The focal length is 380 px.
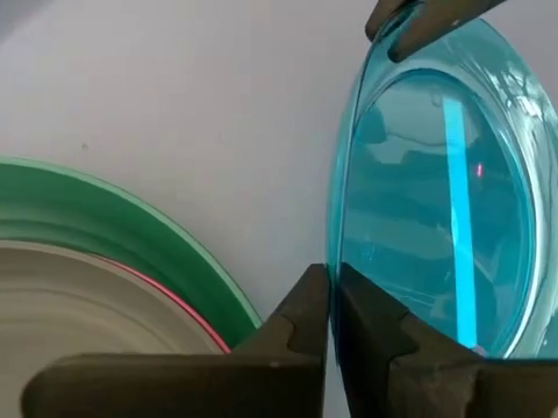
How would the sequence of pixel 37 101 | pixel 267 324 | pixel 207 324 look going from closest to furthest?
pixel 267 324, pixel 207 324, pixel 37 101

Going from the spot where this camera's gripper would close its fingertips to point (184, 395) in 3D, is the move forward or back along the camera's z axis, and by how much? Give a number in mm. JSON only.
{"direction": "back", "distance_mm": 73}

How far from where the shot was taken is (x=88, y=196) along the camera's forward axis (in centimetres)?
13.6

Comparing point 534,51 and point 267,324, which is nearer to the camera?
point 267,324

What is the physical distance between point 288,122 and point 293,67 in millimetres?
33

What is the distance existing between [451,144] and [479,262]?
1.92 inches

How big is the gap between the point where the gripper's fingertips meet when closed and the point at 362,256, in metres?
0.030

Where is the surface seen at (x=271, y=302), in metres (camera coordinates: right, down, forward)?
(-0.003, 0.040, 0.159)

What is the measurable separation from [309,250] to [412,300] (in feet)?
0.161

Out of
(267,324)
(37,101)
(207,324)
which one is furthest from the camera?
(37,101)

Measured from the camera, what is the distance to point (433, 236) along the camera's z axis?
14.2cm

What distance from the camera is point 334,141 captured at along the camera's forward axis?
18.6 centimetres

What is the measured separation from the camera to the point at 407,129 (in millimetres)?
140

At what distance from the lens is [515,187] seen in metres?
0.156

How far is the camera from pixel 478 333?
14.0 cm

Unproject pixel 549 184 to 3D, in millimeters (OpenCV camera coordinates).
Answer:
(123, -11, 166)

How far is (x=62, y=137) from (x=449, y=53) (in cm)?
17.6

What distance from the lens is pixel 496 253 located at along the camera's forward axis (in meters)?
0.150

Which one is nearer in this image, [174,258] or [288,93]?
[174,258]

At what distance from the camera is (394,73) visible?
0.441 feet

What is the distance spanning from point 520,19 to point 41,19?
27.0cm

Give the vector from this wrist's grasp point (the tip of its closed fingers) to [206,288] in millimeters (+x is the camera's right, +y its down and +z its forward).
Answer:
(-40, 8, 25)

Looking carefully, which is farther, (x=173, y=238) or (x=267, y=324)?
(x=173, y=238)

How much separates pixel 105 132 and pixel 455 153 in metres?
0.158

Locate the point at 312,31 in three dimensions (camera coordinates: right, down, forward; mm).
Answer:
(18, -98, 207)

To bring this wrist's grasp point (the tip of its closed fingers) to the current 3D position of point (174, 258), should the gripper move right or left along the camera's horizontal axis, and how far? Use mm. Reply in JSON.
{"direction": "left", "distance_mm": 51}

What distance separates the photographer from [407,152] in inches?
5.52
